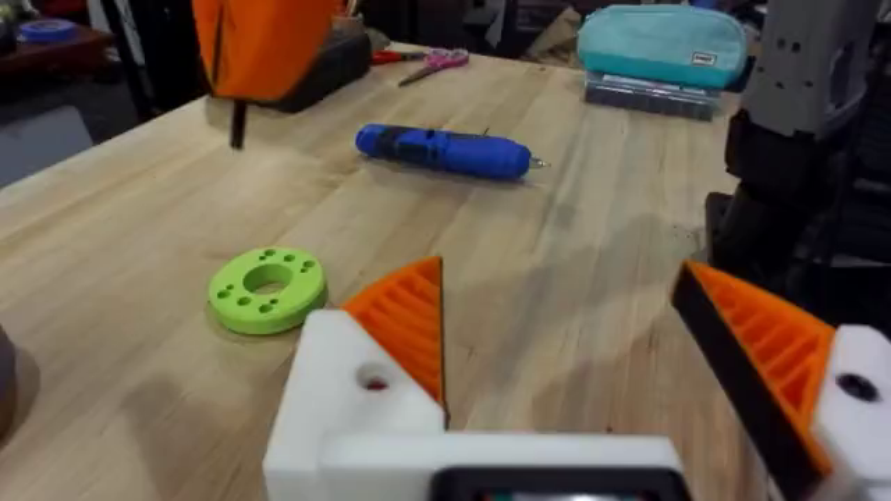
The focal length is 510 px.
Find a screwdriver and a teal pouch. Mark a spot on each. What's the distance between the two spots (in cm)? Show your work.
Screwdriver: pixel (490, 157), depth ~ 55.5 cm
Teal pouch: pixel (675, 43), depth ~ 72.6 cm
Difference across the image ~ 34.3 cm
Depth difference = 72.6 - 55.5 = 17.1 cm
Straight-line distance = sqrt(difference across the image**2 + depth difference**2) = sqrt(34.3**2 + 17.1**2) = 38.3 cm
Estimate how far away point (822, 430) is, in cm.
13.4
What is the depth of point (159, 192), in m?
0.538
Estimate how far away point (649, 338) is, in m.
0.390
